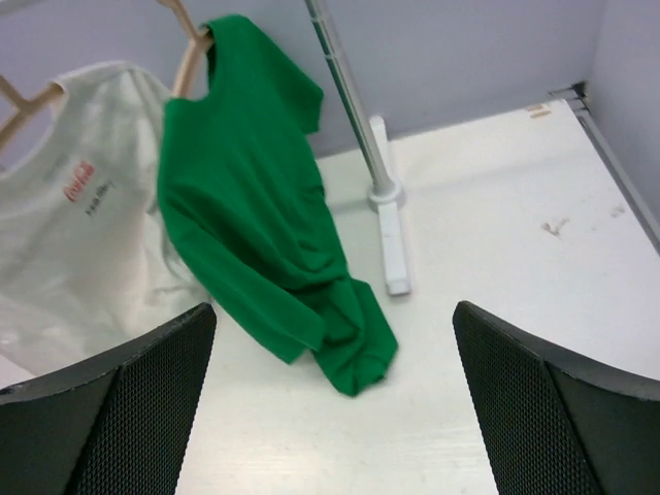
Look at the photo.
the green fabric at (x=251, y=226) from gripper fingertips = 27.7 centimetres
